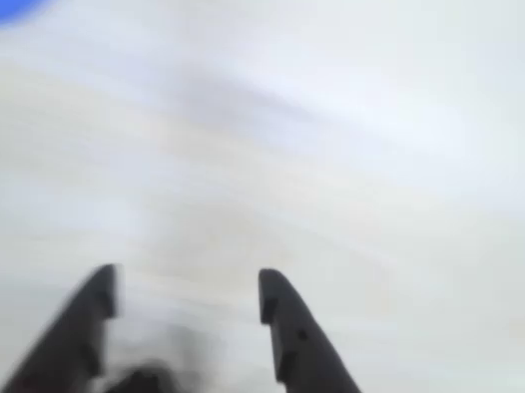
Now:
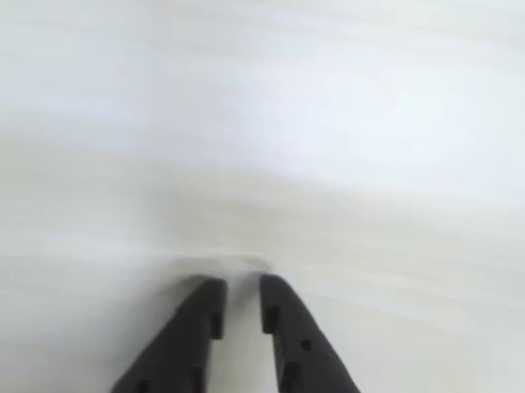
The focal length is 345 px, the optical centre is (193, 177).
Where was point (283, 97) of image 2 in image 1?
[304, 141]
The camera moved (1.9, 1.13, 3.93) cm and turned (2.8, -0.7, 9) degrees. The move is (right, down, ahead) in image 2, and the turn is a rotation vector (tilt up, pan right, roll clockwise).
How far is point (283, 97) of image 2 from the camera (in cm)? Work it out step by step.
Same point in image 1: (304, 141)
Lens distortion: small
Without the rotation = (304, 141) rotated by (-2.8, 0.7, -9) degrees = (302, 141)
Shift in y = 141 − 97 = 44 px
Pixels from centre = 141 − 177 = -36 px
Depth = (focal length × move down − pixels from centre × move ahead) ÷ shift = (345 × 1.13 − (-36) × 3.93) ÷ 44 = (389.85 − (-141.48)) ÷ 44 = 531.33 ÷ 44 = 12.1 cm
